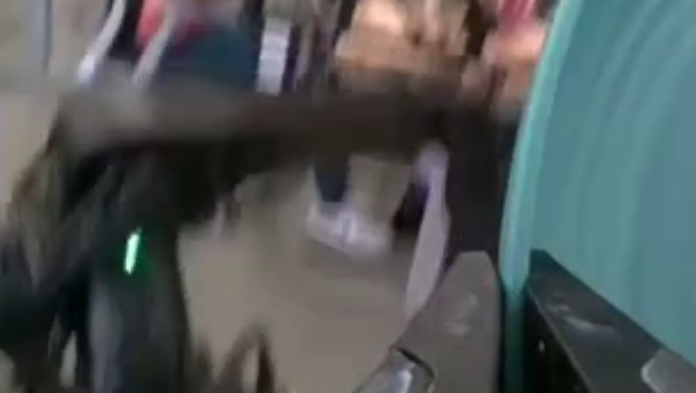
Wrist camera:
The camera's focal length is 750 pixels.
> Work out how far the spot at pixel [173, 325] is from the camera's viewpoint. (in cm) Number only.
36.5
> Estimate the distance from the camera to the spot at pixel [598, 318]. (in cm) Number only.
8.0
> What's the range from the camera to the spot at pixel [561, 235], in cm? Number only.
12.6
> State how much farther from the camera the spot at pixel [318, 63] is than the spot at pixel [168, 207]. (in cm) Number only.
187.2
> Say how far the spot at pixel [460, 139] is from the spot at pixel [598, 318]. (in cm) Number only.
36.7
> Compute the depth of the spot at pixel [651, 104] in camera coordinates. (in cm) Number only.
13.2
> Is the spot at pixel [460, 139] less than 25 cm away from where the picture was taken? (yes/no)
No
